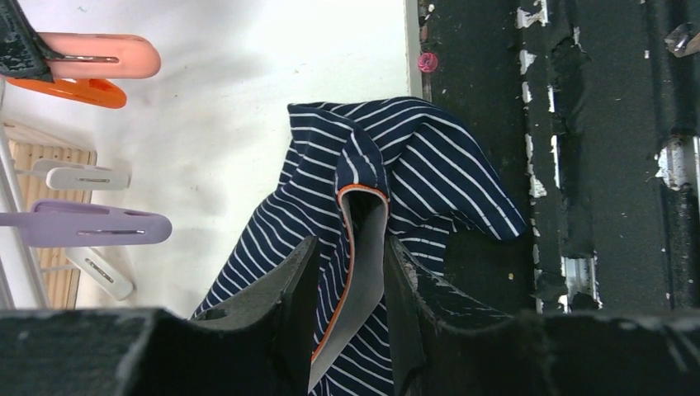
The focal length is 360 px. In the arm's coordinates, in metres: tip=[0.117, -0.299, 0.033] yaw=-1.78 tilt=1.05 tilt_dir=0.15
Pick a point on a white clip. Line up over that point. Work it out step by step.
White clip: at (66, 175)
Going straight down, the gripper lands at: (350, 243)
Gap right in the picture ≈ -0.196 m
Gap up in the picture ≈ 0.040 m
Picture right, in the arm's axes = (cos(yaw), sin(yaw)) = (cos(-1.78), sin(-1.78)) = (-0.208, -0.978)
Picture up, in the arm's axes = (-sin(yaw), cos(yaw)) = (0.978, -0.208)
Move = gap right · picture right + gap up · picture up = -0.196 · (-0.208, -0.978) + 0.040 · (0.978, -0.208) = (0.080, 0.183) m
Goal = tip + move = (0.117, -0.299) + (0.080, 0.183) = (0.197, -0.116) m
Distance to move = √(0.080² + 0.183²) = 0.200 m
Lined up already (within 0.02 m)? 0.200 ≥ 0.02, so no
